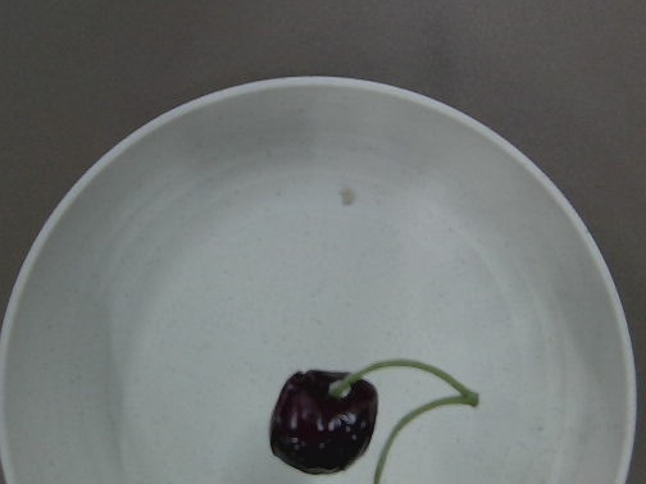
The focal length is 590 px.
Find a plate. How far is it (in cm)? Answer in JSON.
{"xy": [287, 225], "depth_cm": 21.0}
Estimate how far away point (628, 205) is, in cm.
21.2
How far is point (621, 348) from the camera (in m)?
0.19
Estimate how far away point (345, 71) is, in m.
0.21
